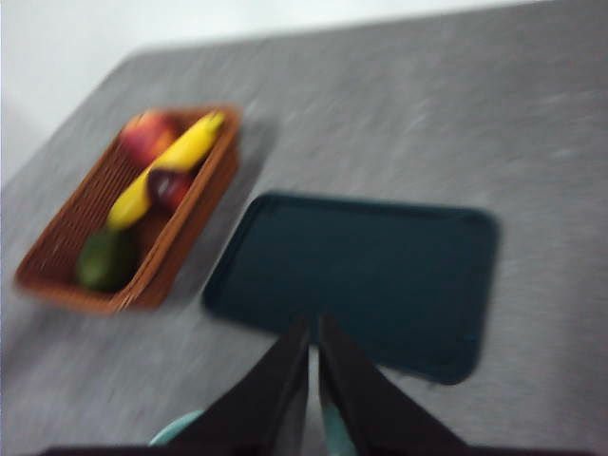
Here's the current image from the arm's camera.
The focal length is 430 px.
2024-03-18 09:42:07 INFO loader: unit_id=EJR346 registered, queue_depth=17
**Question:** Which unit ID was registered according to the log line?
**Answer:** EJR346

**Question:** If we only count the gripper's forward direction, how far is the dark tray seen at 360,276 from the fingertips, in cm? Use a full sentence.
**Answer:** In the pointing direction, the distance still to close between the jaws and the dark tray seen at 360,276 is 24.9 cm.

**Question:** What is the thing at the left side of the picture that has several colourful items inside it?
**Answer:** It is a brown, open-topped box or tray holding what look like fruits and vegetables.

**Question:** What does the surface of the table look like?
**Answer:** It is grey with a mottled, slightly streaky look.

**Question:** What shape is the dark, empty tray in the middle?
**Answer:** A rectangle with rounded corners.

